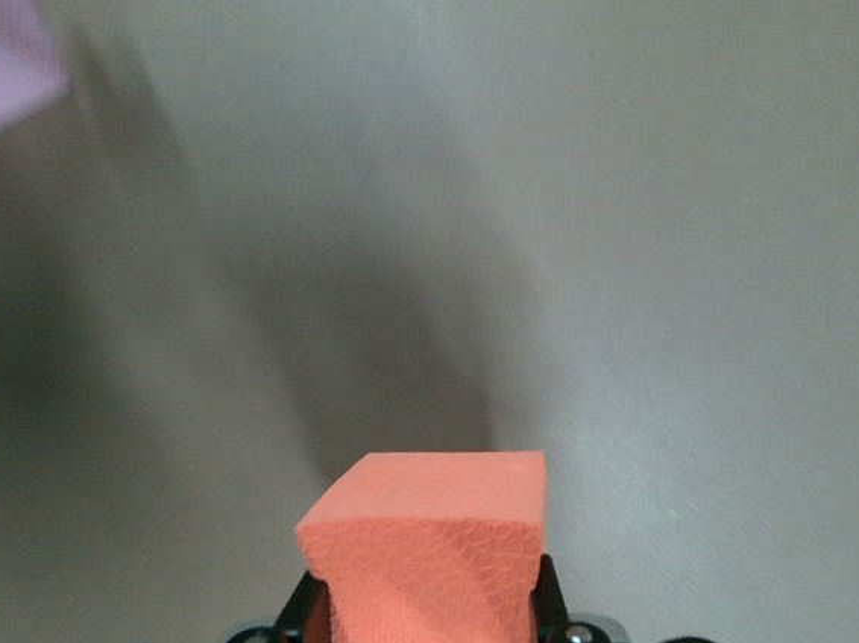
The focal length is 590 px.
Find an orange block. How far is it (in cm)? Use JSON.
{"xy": [425, 542], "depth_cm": 13.5}
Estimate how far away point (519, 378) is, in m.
0.249
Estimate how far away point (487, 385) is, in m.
0.250
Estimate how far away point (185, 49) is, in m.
0.248
